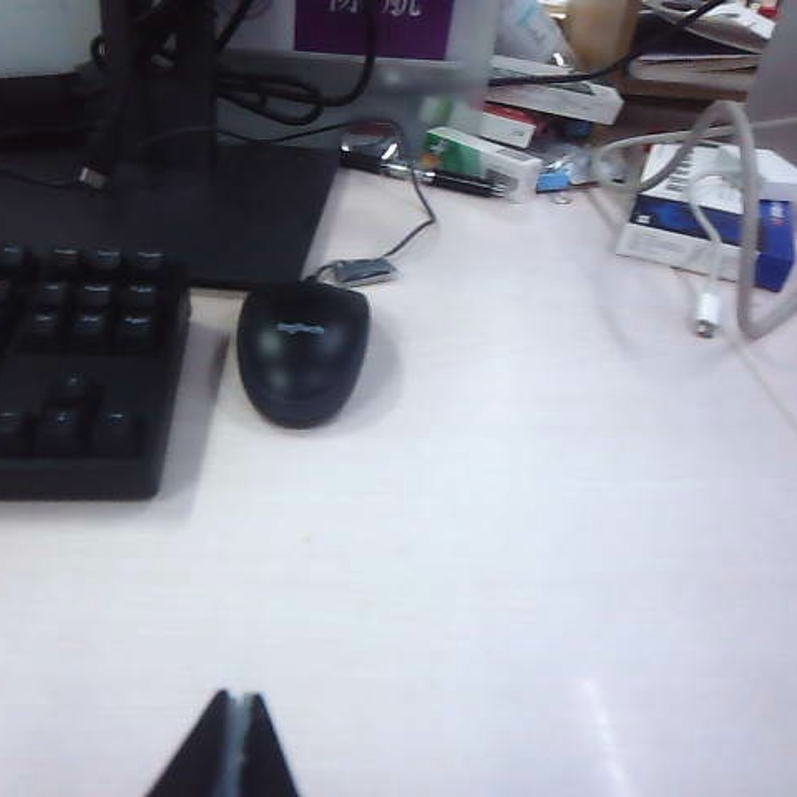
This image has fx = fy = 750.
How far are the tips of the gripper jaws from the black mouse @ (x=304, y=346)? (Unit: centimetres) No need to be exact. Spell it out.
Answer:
twenty-four centimetres
